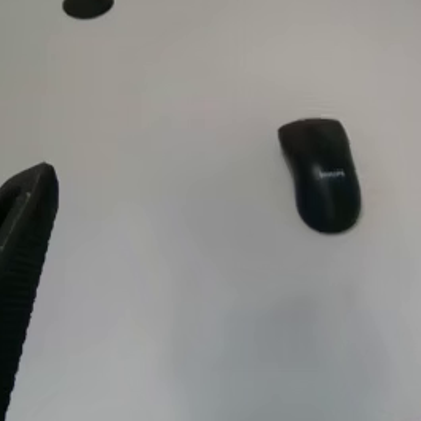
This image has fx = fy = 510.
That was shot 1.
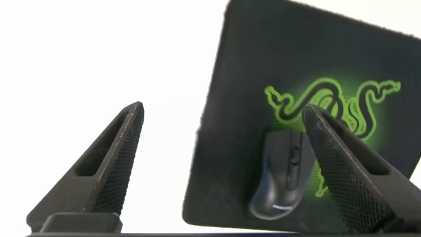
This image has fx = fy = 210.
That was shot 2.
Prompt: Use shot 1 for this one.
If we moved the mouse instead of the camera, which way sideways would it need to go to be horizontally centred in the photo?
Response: left

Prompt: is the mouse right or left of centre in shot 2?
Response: right

